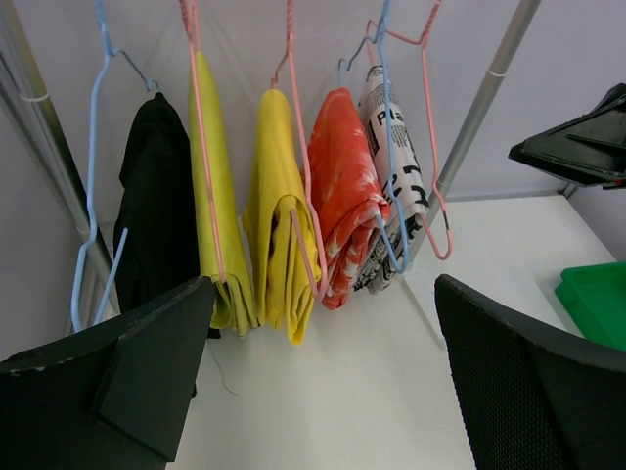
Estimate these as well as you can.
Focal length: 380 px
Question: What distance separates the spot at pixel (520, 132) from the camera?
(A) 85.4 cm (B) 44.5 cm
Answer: A

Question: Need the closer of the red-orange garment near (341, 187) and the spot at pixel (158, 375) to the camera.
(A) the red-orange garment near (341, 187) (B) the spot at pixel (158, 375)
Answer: B

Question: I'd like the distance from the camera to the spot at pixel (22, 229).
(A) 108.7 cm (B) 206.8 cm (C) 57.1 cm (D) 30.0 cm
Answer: C

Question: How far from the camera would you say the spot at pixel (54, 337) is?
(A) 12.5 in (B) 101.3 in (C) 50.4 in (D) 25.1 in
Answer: D

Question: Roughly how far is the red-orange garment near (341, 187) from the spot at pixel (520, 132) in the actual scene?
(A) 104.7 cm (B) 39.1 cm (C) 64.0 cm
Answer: C

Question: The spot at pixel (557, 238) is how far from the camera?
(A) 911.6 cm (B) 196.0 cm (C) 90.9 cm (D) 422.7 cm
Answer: C

